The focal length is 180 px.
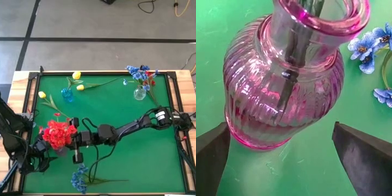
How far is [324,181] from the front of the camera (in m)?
0.161

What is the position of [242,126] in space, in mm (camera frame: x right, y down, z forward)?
(-31, 17, 104)

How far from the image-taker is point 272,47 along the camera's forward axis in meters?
0.069

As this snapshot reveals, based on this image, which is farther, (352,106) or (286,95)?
(352,106)

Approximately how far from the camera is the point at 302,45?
63mm

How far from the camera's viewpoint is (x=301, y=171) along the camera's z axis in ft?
0.517

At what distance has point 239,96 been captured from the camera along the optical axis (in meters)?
0.081

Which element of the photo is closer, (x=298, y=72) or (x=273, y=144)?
(x=298, y=72)

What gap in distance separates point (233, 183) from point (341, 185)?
0.314ft

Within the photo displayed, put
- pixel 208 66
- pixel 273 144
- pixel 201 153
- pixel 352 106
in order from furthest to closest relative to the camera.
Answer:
pixel 352 106 → pixel 208 66 → pixel 273 144 → pixel 201 153

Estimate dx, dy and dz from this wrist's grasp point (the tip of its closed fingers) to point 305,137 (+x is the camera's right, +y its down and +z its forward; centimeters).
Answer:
(1.7, 1.7, 6.1)

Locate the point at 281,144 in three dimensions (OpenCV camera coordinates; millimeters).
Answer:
(-11, 41, 154)

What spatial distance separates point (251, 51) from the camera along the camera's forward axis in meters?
0.076

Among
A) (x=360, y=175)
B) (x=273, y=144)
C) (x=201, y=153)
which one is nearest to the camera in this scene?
(x=201, y=153)

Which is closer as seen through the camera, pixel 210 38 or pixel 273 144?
pixel 273 144

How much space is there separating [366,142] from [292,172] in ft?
0.303

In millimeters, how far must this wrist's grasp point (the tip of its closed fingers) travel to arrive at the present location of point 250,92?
41

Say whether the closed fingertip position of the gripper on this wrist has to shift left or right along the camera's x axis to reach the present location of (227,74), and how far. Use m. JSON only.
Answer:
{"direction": "left", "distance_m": 0.026}

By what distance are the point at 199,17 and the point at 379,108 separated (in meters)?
0.224

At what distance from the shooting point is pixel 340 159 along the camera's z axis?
102mm

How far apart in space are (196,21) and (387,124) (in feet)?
0.778

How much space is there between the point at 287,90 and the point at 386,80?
0.627 feet

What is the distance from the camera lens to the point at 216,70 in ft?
0.549

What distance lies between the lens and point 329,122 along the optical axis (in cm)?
18.5

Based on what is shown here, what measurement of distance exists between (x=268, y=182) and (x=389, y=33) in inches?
7.94

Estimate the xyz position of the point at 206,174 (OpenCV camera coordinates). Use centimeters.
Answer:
(-3.6, 3.2, 6.8)

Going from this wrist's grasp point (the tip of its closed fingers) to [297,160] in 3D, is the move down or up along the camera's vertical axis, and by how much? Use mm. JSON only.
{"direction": "down", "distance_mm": 36}
